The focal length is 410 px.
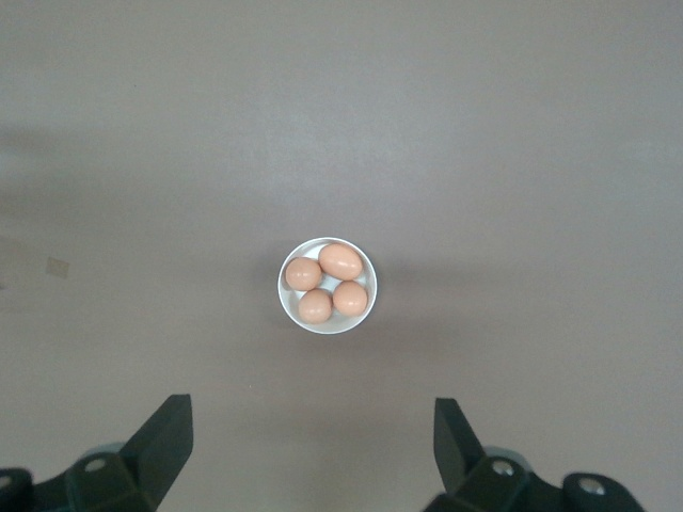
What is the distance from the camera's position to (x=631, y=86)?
1.654ft

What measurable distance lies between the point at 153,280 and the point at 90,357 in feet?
0.481

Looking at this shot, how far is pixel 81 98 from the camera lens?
0.519 m

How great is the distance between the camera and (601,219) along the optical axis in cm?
52.7

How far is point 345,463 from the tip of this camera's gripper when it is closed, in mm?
478

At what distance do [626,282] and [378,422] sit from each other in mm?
382

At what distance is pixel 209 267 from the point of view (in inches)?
21.50

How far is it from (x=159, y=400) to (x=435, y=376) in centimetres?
38.5

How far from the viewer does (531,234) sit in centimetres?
53.2

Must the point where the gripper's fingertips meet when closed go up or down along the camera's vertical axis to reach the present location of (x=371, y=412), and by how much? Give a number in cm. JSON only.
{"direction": "down", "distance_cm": 15.4}

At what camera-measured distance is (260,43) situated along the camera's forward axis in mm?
505

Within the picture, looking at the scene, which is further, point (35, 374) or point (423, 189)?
point (35, 374)

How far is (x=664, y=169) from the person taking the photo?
51.7 cm

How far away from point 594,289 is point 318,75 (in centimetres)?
45.2

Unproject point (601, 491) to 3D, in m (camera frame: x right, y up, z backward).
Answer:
(0.058, -0.053, -0.093)

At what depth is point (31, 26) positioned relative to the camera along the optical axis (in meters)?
0.507

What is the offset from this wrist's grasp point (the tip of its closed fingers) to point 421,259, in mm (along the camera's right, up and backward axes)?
(111, 57, -376)

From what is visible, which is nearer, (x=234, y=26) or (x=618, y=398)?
(x=234, y=26)

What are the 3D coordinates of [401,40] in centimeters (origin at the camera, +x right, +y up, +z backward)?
(7.0, 26.6, -50.2)

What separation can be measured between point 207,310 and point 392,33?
425 millimetres

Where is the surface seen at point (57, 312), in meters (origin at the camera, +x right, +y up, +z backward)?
(-0.392, -0.074, -0.559)

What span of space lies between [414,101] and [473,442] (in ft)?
1.534

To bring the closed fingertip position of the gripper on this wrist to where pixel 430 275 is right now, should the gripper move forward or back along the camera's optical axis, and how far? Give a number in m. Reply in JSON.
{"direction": "forward", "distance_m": 0.378}

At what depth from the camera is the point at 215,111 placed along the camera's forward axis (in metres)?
0.518

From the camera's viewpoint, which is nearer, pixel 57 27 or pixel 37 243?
pixel 57 27
